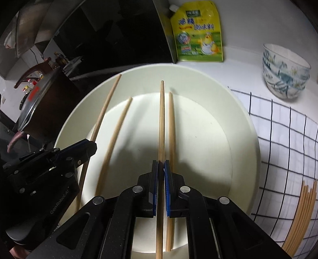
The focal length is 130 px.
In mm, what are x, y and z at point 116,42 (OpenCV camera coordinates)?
(-125, -259, 291)

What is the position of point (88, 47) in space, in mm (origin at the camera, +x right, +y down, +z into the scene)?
(-256, -305, 335)

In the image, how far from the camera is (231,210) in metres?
0.051

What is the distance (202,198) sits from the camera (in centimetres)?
6.4

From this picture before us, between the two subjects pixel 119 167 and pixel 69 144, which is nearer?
pixel 119 167

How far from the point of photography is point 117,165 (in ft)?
0.582

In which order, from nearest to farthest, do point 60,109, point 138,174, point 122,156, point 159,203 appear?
point 159,203 < point 138,174 < point 122,156 < point 60,109

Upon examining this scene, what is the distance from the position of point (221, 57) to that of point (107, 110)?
306 mm

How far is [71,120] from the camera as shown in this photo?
196mm

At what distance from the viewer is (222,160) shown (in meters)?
0.138

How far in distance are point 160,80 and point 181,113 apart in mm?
67

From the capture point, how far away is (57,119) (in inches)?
7.92

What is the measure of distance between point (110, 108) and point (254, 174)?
257mm

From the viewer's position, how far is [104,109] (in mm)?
169

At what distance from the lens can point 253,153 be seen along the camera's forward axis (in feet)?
0.281

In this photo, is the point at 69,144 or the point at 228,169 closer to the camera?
the point at 228,169

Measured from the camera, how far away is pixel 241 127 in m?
0.110

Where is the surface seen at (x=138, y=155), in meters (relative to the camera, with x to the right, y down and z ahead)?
(-0.029, 0.037, 0.175)

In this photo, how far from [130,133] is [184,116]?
3.51 inches

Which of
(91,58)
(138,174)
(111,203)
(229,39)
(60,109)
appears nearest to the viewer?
(111,203)

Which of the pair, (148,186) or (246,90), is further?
(246,90)

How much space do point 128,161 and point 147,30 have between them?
0.955 ft

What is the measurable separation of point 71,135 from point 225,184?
26.3 centimetres
